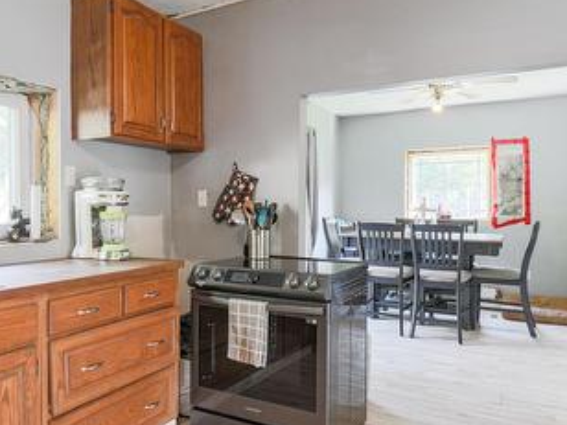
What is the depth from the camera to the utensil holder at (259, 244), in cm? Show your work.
Edge pixels: (259, 228), (259, 260)
Actual size across the view ≈ 18.2 cm
Size in pixels = 260 − 228 = 32 px
Focal length ≈ 490 px
Distance from the camera = focal length × actual size / size in pixels = 490 × 18.2 / 32 = 278.7 cm
